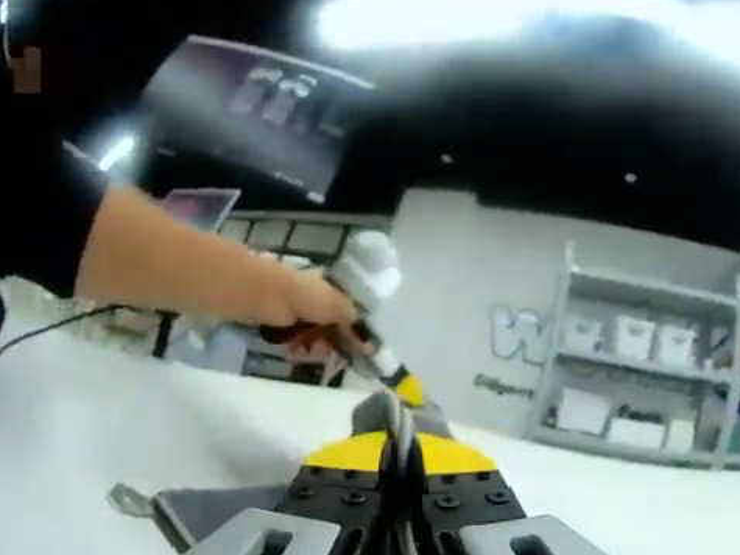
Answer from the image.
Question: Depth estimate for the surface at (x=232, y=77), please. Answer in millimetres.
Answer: I'd say 677 millimetres.

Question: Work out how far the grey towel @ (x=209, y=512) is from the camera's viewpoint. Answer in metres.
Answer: 0.176 metres, roughly.

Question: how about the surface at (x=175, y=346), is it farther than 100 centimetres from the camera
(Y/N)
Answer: Y

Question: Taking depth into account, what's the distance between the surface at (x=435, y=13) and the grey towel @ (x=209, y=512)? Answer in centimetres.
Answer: Looks like 203.1 centimetres.

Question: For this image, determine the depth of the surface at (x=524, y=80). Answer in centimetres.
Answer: Estimated at 186.1 centimetres.

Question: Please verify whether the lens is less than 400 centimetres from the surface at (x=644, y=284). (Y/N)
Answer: Y

